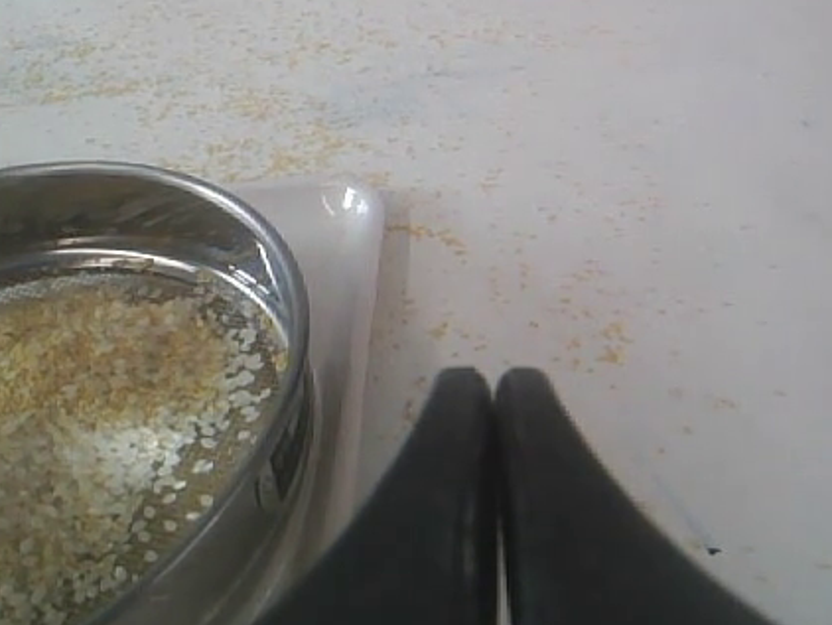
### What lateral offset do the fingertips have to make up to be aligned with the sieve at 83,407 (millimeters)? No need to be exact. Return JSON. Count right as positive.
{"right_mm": -128}

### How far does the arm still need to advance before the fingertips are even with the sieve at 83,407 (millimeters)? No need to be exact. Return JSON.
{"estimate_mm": 178}

